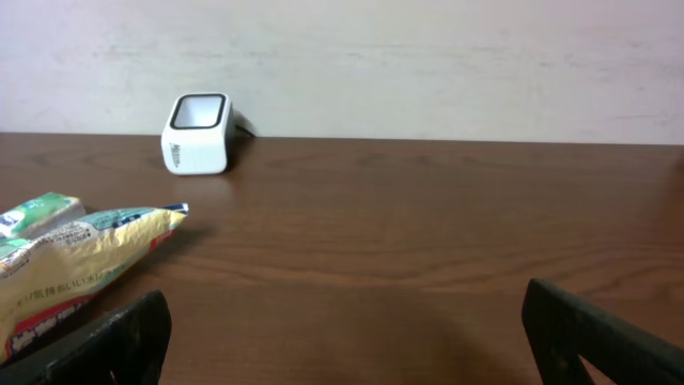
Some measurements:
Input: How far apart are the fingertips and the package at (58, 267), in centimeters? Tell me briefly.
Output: Straight-line range from the fingertips to the package at (58, 267): 25.5 cm.
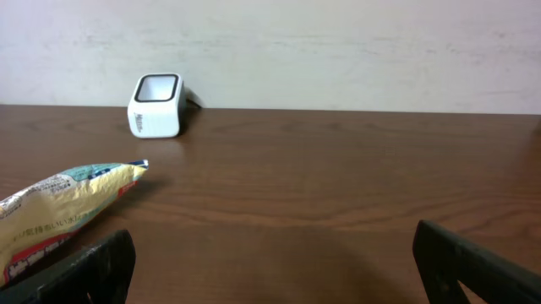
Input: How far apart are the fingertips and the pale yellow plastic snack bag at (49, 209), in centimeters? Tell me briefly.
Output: Straight-line range from the fingertips to the pale yellow plastic snack bag at (49, 209): 25.5 cm.
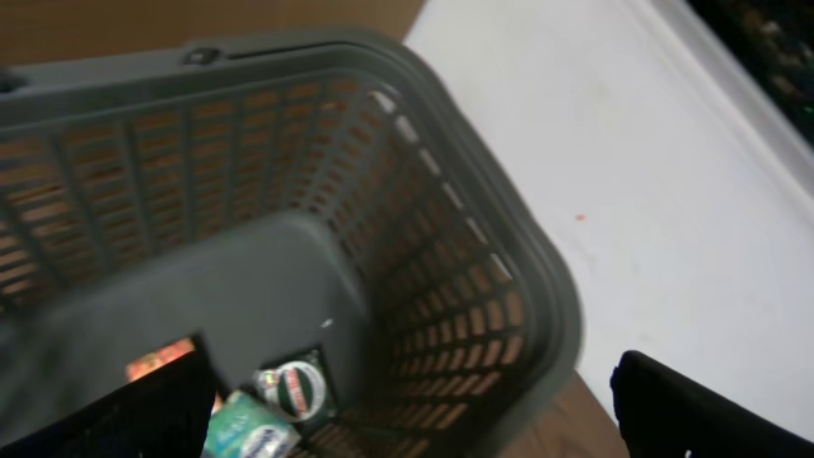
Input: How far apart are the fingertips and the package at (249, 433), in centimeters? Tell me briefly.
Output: Straight-line range from the fingertips to the package at (249, 433): 31.9 cm.
